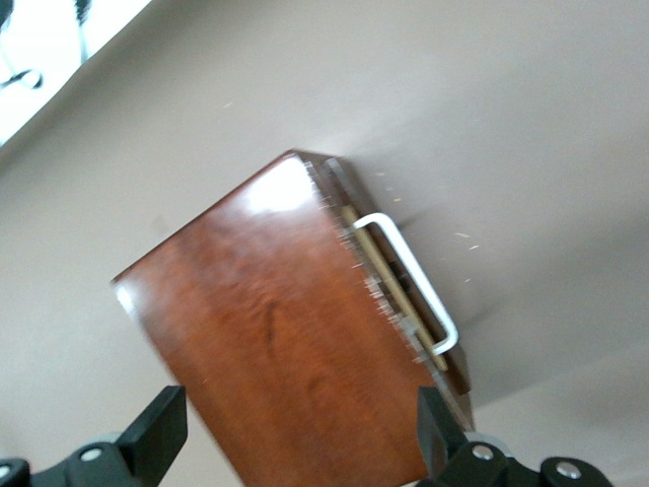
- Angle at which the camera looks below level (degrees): 73
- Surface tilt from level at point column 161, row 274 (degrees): 1
